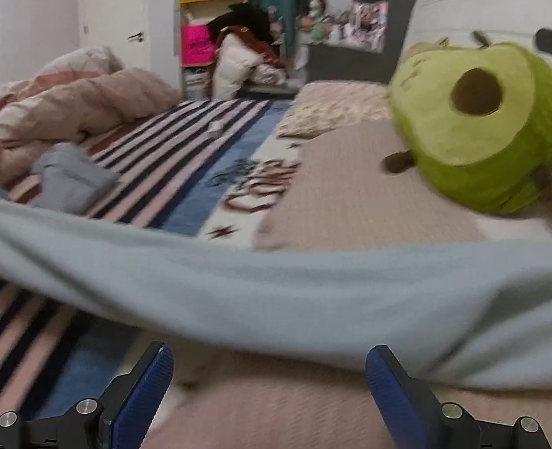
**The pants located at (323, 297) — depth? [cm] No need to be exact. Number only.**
18

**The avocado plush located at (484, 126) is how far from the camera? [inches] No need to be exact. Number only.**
12

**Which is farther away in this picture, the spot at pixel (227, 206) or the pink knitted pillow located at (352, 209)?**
spot at pixel (227, 206)

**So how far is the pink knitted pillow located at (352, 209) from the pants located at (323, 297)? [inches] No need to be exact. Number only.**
8

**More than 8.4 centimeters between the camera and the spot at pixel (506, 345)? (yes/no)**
Yes.

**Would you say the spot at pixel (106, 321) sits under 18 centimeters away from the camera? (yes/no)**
No.

